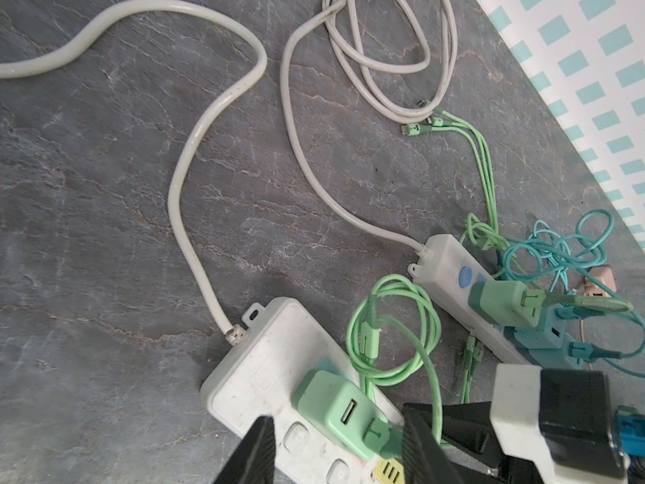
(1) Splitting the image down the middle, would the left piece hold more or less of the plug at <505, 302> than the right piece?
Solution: less
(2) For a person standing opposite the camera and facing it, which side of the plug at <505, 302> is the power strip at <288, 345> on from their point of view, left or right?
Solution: right
